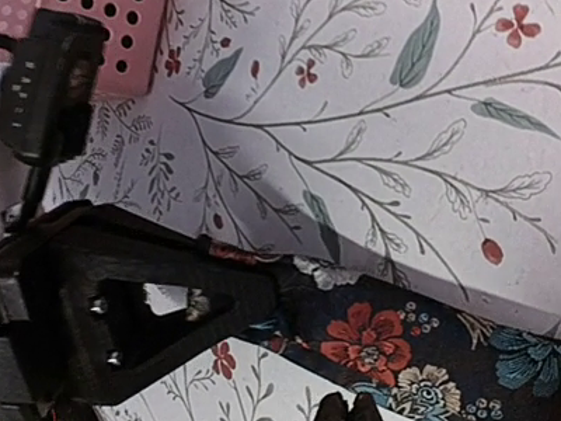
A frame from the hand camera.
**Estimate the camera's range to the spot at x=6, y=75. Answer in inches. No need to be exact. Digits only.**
6

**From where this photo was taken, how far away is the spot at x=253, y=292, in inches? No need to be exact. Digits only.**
7

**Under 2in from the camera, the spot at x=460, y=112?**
No.

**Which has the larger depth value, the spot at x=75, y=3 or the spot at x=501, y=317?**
spot at x=75, y=3

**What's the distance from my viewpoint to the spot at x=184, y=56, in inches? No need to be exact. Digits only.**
10

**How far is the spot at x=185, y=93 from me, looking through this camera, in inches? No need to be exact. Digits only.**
10

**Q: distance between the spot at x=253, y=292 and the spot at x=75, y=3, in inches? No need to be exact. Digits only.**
7

